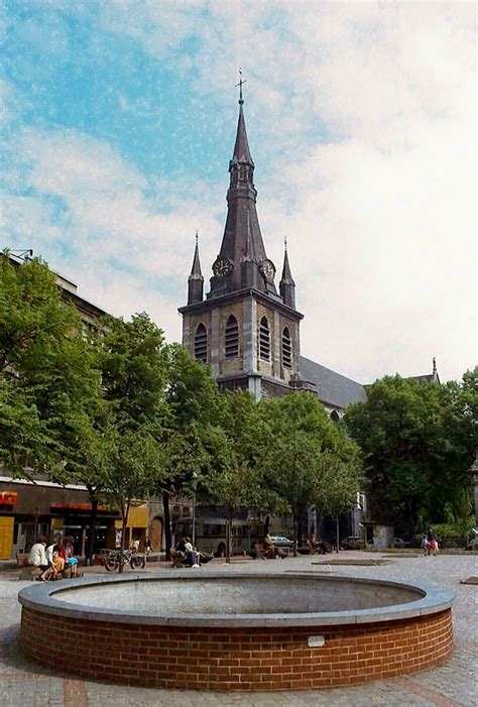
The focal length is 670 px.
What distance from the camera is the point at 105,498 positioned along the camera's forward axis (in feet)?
83.8

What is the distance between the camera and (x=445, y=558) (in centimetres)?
3528

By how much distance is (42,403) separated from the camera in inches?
847

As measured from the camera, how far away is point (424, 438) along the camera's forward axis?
176 feet

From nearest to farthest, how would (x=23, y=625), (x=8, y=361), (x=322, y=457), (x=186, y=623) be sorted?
(x=186, y=623) < (x=23, y=625) < (x=8, y=361) < (x=322, y=457)

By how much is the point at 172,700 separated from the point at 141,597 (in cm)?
498

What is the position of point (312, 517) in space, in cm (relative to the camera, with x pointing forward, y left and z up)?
(6141, -668, -1502)

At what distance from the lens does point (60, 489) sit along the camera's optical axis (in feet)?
107

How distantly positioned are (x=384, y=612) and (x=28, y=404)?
1586 cm

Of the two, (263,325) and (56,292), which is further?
(263,325)

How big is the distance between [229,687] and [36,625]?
8.98 feet

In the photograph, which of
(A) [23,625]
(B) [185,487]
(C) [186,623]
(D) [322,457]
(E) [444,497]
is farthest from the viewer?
(E) [444,497]

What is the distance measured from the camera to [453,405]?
5406cm

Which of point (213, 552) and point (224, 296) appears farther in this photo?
point (224, 296)

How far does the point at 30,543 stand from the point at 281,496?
14.7 m

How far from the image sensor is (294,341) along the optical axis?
255 feet

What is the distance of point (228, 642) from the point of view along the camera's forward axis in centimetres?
700

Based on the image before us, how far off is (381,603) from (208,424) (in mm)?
25379

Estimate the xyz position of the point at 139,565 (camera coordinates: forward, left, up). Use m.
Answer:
(27.23, 4.03, -8.58)

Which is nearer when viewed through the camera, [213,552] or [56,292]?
[56,292]

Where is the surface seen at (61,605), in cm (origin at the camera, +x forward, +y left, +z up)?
(796, 211, -298)

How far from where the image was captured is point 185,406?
34938mm

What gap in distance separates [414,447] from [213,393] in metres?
24.2
